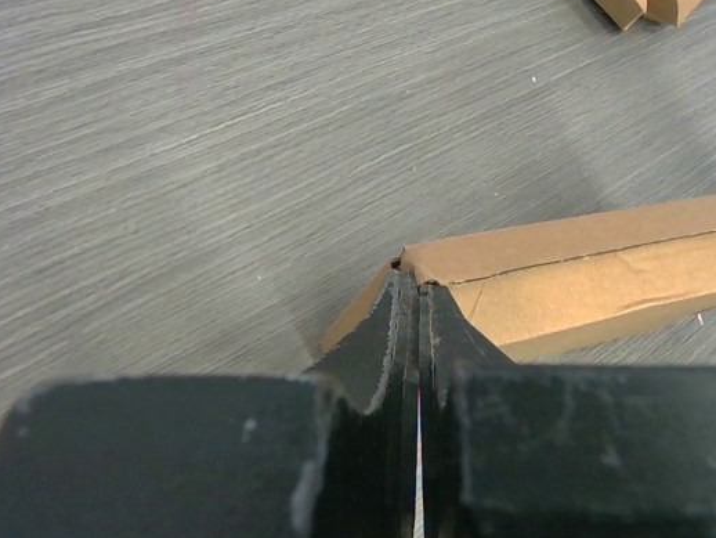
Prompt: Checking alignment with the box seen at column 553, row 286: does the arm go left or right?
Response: right

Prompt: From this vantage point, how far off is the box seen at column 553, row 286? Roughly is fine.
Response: around 17 centimetres

